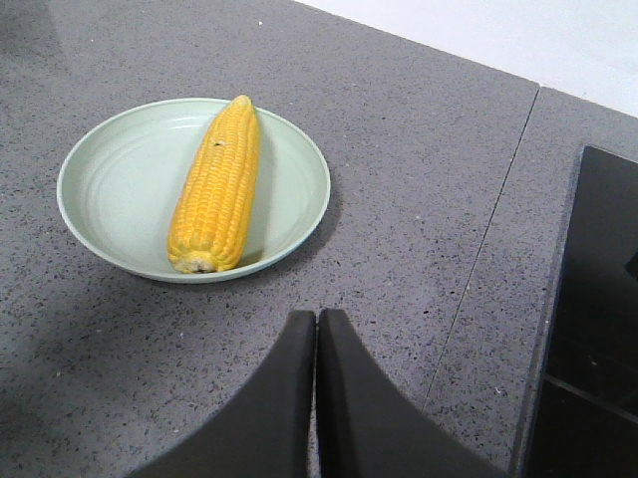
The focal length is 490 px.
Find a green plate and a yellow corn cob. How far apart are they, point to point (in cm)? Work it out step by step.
Green plate: at (121, 181), depth: about 37.8 cm
Yellow corn cob: at (211, 216), depth: about 31.3 cm
Gap across the image: about 8.8 cm
Depth gap = 37.8 - 31.3 = 6.5 cm
Total distance = sqrt(gap across the image^2 + depth gap^2) = sqrt(8.8^2 + 6.5^2) = 10.9 cm
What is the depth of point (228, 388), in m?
0.285
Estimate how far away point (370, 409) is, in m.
0.075
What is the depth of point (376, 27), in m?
0.630
